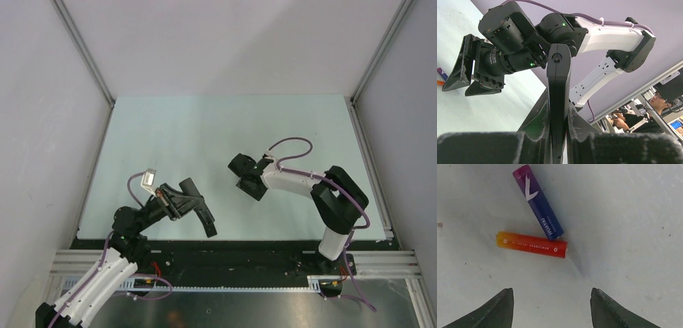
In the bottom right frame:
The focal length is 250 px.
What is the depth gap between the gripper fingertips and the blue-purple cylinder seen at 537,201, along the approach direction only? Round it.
The blue-purple cylinder seen at 537,201: 3 centimetres.
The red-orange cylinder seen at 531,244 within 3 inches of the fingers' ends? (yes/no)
Yes
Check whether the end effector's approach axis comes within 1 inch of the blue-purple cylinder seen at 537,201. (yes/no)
No
